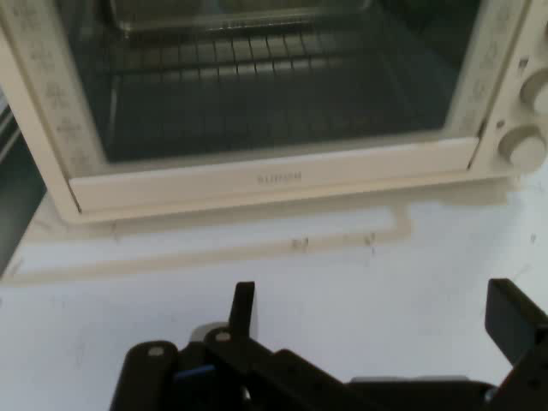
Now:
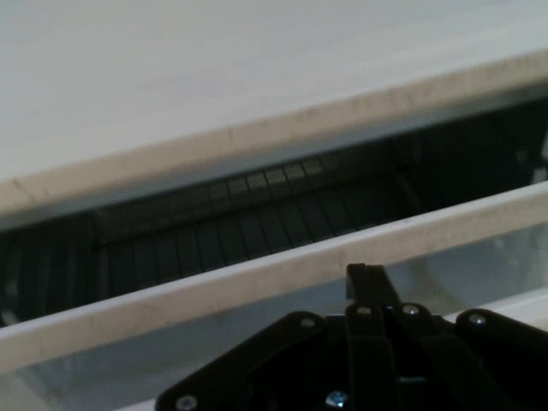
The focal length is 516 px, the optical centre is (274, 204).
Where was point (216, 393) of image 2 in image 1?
on the gripper
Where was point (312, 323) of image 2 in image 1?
on the gripper
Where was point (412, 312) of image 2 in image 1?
on the gripper
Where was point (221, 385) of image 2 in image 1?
on the gripper
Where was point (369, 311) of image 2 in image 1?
on the gripper
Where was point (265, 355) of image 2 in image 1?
on the gripper
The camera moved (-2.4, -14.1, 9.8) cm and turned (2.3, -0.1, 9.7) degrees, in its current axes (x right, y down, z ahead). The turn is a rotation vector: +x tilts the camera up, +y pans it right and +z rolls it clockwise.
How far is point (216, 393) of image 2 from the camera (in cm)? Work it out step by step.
In image 1: it moves with the camera, so can't triangulate
Depth by eye ≈ 10.5 cm
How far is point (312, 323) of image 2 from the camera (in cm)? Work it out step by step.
In image 1: it moves with the camera, so can't triangulate
Depth by eye ≈ 13.2 cm
